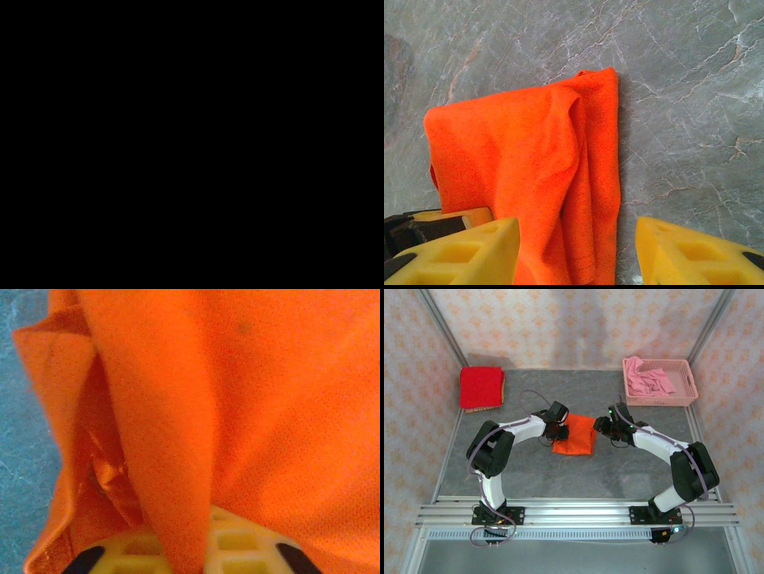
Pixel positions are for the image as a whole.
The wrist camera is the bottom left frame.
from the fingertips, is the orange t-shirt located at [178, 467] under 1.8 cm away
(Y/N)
N
